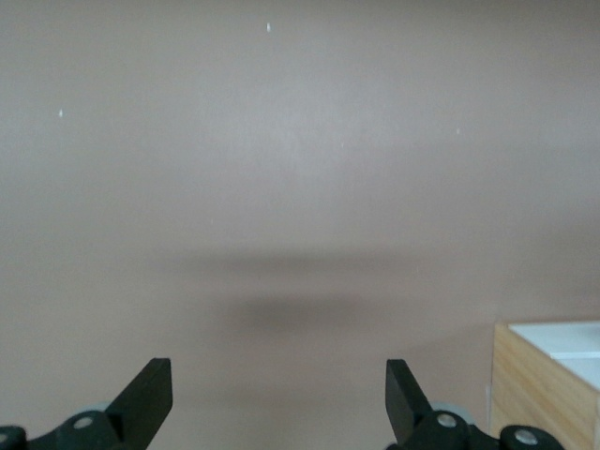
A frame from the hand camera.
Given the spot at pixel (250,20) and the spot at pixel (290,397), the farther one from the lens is the spot at pixel (290,397).
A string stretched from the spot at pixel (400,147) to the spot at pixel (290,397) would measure 0.415 m.
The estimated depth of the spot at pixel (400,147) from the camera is 0.514 m.
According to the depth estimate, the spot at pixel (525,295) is 0.548 m from the camera.
